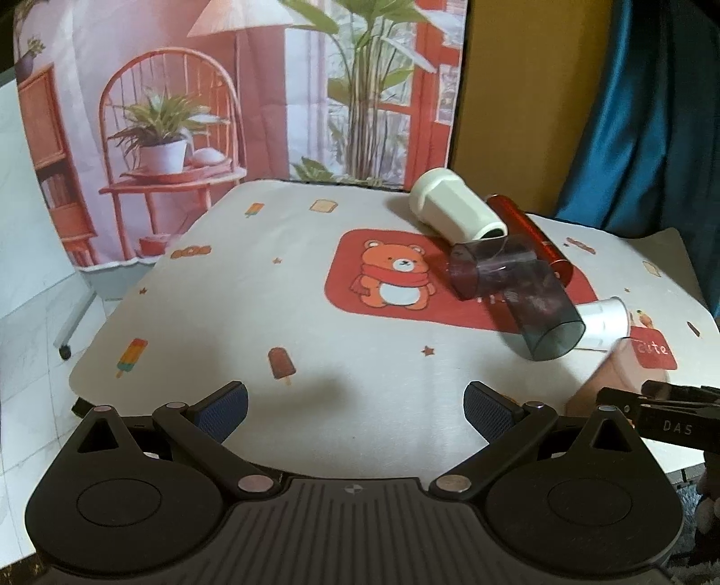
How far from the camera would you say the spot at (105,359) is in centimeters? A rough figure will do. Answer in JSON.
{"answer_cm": 28}
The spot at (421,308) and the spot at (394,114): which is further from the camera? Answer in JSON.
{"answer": "spot at (394,114)"}
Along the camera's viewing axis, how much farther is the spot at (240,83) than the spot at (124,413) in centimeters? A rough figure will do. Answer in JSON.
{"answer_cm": 35}
